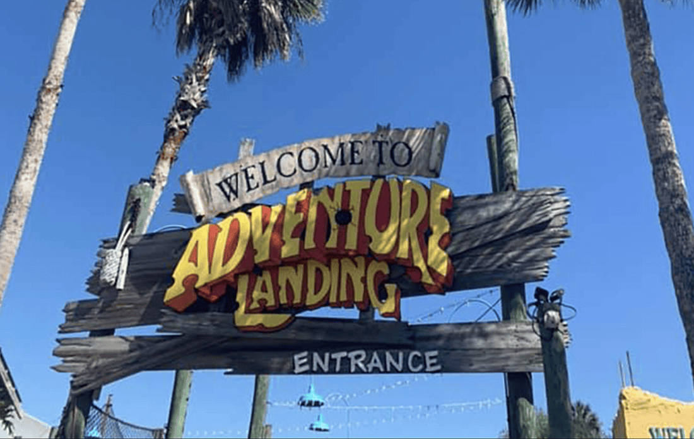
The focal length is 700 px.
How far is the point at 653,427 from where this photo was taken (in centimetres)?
814

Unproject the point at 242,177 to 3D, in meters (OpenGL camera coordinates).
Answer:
(-1.56, 0.62, -10.35)

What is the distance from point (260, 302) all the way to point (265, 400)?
16.7 feet

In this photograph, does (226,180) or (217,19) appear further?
(217,19)

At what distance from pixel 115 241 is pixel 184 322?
82.7 inches

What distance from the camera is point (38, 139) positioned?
1038cm

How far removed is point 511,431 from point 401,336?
1.69 m

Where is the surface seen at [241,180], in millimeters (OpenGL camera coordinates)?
(-1573, 587, -10344)

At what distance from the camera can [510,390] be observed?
814 cm

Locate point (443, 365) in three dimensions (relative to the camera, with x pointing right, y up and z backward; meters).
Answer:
(1.17, -1.77, -8.43)

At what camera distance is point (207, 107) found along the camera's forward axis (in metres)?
14.1

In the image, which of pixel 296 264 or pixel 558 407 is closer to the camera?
pixel 558 407

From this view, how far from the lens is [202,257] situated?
9.82 m

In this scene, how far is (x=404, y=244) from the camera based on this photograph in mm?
9062

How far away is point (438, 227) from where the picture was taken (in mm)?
9133

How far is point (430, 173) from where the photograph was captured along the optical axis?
9508 mm

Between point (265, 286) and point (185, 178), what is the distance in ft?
7.25

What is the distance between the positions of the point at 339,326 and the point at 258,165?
2.88 meters

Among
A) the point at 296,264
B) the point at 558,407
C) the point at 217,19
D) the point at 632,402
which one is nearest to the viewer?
the point at 558,407

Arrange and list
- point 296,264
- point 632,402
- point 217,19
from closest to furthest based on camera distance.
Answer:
point 632,402, point 296,264, point 217,19

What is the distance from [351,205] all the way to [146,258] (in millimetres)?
3166

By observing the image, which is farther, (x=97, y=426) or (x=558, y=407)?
(x=97, y=426)

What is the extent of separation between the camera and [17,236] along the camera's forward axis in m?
9.67
